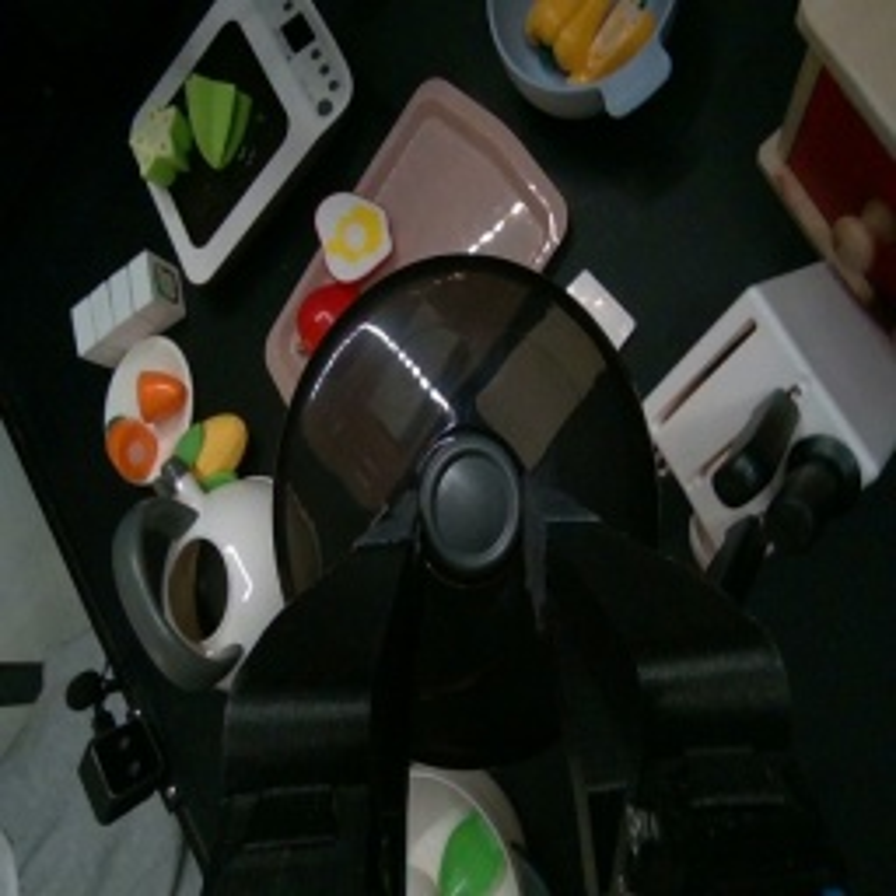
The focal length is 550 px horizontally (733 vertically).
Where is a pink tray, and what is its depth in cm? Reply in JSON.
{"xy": [439, 180], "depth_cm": 41.3}
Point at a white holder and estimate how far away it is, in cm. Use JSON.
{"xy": [733, 400], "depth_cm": 23.5}
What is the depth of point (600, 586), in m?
0.09
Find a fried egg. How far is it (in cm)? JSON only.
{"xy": [355, 236], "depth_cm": 40.5}
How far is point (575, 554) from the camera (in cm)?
10.2
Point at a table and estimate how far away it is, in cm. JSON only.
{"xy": [719, 215], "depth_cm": 34.2}
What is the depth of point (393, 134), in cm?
42.2
